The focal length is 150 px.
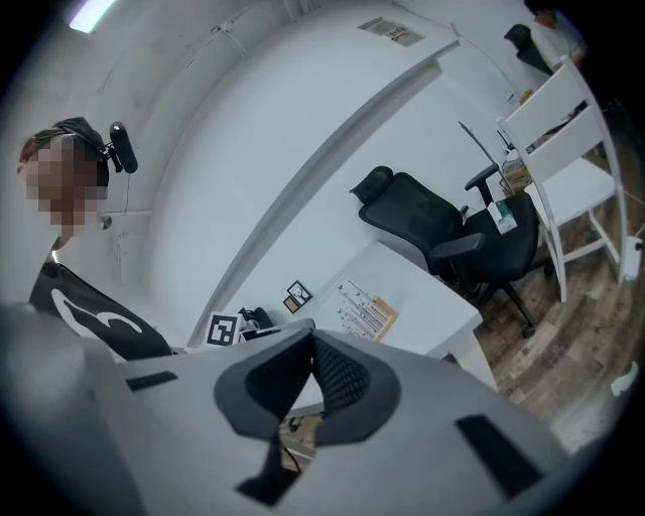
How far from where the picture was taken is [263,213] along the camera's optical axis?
41.37 inches

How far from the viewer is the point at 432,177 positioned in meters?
0.874

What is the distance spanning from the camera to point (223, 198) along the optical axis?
1.099 m

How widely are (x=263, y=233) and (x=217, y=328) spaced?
1.101 metres

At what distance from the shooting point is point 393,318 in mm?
285

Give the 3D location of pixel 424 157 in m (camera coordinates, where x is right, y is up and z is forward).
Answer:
(0.754, 0.721, 0.852)

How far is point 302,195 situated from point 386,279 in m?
0.897

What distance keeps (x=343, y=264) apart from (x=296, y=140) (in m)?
0.956

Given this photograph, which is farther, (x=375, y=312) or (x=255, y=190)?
(x=255, y=190)

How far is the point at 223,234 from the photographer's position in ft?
3.841

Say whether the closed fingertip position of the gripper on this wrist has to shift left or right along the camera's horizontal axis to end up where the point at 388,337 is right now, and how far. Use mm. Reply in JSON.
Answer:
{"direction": "right", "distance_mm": 142}

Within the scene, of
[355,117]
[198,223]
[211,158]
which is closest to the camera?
[355,117]

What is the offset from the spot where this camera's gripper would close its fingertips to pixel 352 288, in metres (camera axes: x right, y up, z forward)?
(0.074, -0.011, 0.202)

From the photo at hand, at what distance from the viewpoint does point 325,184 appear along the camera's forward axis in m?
1.050

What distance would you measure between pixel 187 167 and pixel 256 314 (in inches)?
63.70

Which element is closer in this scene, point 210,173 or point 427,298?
point 427,298

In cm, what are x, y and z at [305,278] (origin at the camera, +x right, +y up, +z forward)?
(-11.5, -17.2, 125.3)

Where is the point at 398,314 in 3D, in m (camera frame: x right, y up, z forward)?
(0.168, -0.121, 0.293)

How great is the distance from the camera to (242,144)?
96.6cm

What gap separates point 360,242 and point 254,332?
3.226 feet

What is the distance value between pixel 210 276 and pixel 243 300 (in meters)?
0.416

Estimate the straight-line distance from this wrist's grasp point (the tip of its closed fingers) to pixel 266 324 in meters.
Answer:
1.343

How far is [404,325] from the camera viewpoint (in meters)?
0.262

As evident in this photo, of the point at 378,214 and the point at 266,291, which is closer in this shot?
the point at 378,214

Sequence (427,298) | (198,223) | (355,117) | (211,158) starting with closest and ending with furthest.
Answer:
(427,298), (355,117), (211,158), (198,223)

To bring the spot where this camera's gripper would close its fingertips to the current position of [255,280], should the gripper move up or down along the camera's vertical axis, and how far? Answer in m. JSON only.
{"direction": "down", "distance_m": 0.160}

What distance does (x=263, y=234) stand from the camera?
4.036ft
